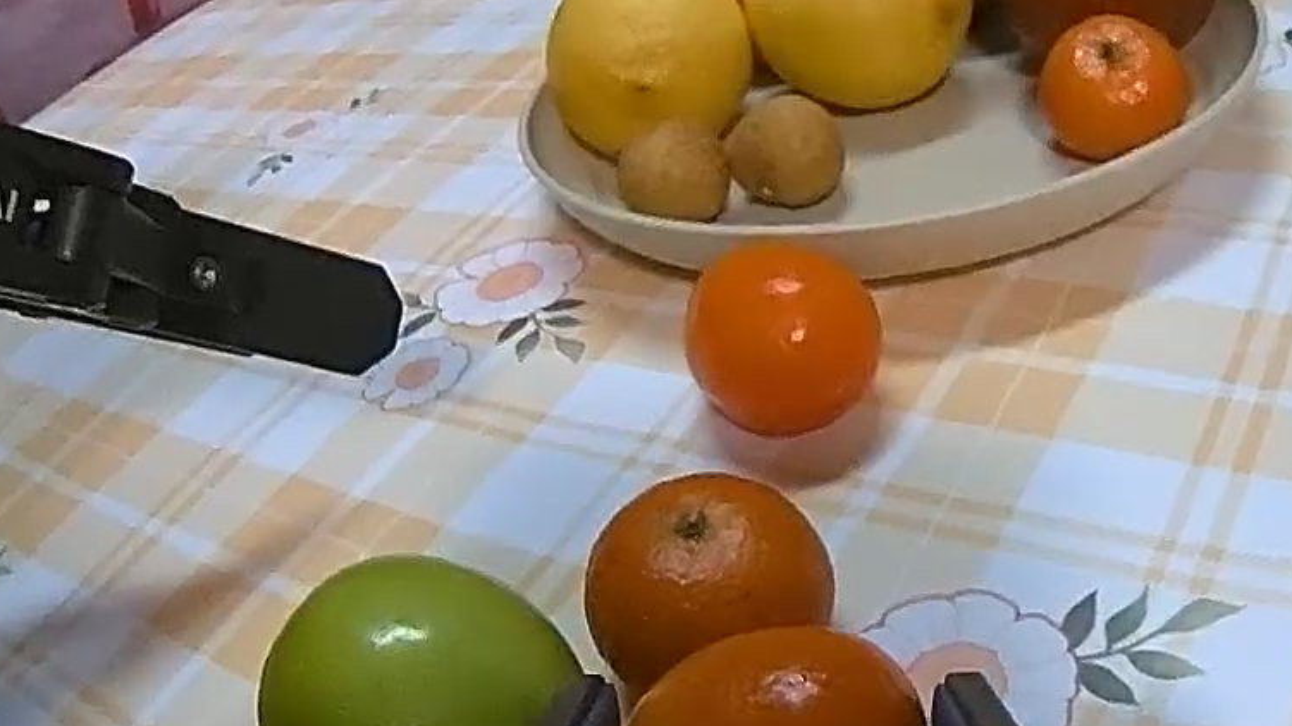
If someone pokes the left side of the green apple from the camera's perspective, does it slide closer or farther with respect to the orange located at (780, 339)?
Closer.

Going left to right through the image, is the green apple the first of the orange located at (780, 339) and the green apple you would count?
Yes.

